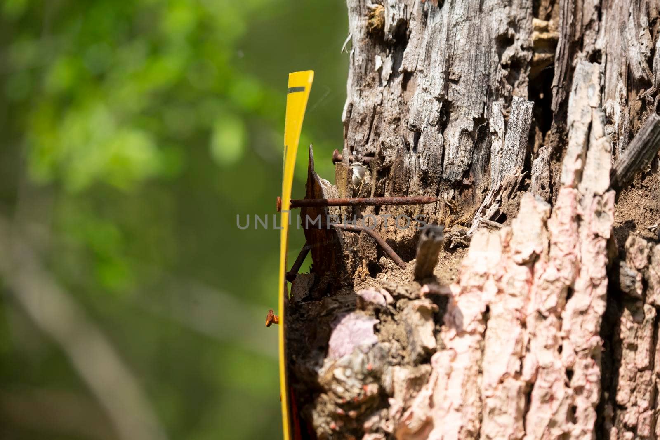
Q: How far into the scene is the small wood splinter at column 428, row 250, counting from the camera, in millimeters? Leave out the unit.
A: 284
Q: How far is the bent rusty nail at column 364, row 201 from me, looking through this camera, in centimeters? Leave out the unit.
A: 35.1
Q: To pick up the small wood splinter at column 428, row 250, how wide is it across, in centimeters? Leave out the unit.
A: 1.0
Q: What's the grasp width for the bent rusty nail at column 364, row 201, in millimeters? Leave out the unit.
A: 3
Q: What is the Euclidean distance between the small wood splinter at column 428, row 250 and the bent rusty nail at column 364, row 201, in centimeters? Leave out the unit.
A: 7.5
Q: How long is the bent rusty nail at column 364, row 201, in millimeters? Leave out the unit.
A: 77
